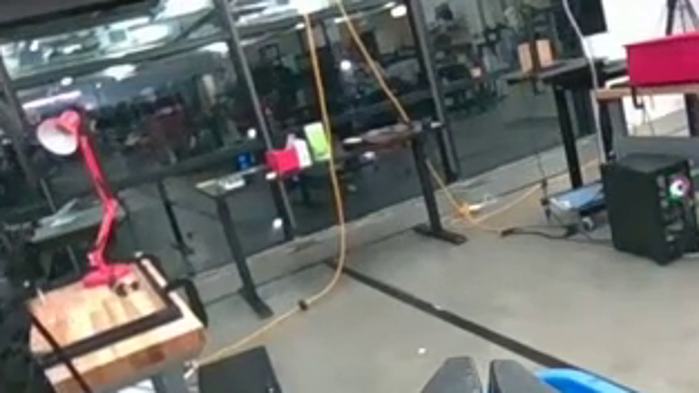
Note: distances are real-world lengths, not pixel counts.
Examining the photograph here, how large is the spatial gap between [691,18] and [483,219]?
1.929 meters

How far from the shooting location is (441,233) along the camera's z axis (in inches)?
196.98

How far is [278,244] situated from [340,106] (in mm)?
1102

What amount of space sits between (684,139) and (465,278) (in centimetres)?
141.5

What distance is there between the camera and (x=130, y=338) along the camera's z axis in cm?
178.1

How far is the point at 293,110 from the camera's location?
5.373m

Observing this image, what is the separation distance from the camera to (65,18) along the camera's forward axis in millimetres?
5062

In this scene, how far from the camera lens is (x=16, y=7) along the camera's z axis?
4.972 m

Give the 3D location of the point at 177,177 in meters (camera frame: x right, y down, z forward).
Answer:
(-1.144, -0.116, 5.121)

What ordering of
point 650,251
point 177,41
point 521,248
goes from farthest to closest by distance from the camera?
1. point 177,41
2. point 521,248
3. point 650,251

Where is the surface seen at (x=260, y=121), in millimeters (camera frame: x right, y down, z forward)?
(-597, -503, 5188)

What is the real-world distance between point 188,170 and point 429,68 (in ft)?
6.195

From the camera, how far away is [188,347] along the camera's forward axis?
1.723 metres

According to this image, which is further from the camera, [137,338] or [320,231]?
[320,231]

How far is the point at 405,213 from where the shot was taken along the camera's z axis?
557.2cm

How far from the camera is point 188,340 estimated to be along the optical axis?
1.724 m

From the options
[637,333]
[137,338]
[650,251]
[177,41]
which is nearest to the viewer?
[137,338]

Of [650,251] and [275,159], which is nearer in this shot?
[650,251]

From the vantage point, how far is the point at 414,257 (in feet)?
15.826

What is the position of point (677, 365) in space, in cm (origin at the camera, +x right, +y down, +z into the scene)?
(121.1, 61.9, 253.6)

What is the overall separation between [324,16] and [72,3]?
164.3cm

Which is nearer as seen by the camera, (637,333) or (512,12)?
(637,333)

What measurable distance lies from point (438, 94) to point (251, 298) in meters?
2.082
